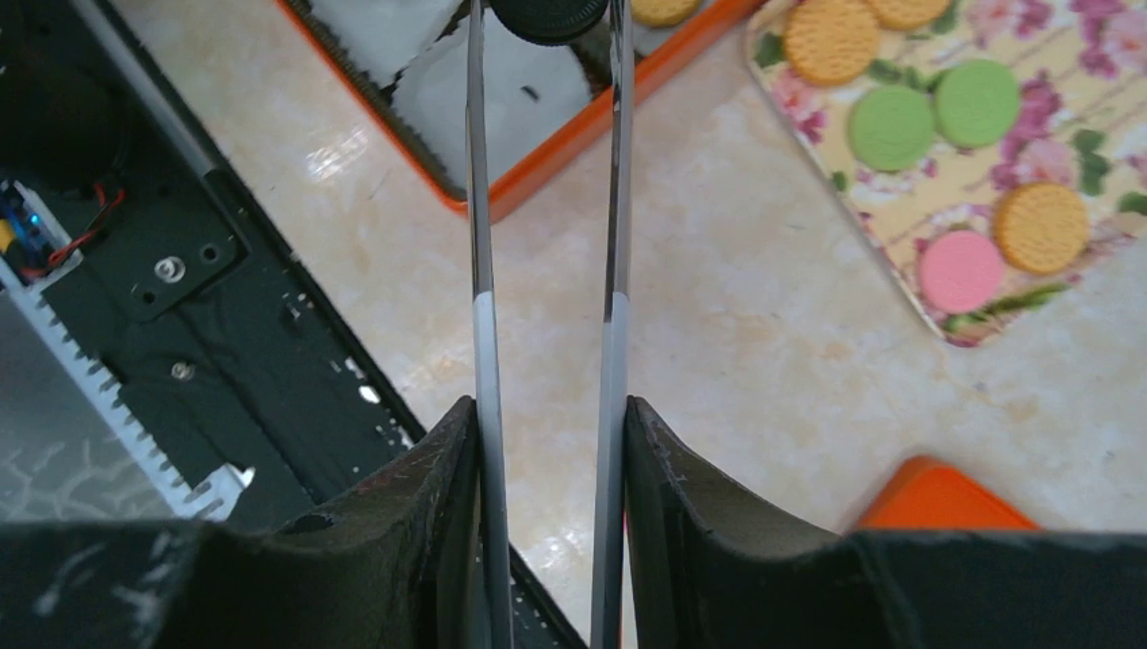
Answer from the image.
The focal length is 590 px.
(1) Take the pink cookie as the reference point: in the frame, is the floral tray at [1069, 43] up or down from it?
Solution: Up
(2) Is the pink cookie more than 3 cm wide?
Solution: Yes
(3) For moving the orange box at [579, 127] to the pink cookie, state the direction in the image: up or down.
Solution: Down
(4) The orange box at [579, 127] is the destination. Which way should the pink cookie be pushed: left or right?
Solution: Left
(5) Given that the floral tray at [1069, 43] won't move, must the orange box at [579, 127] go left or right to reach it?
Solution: Right
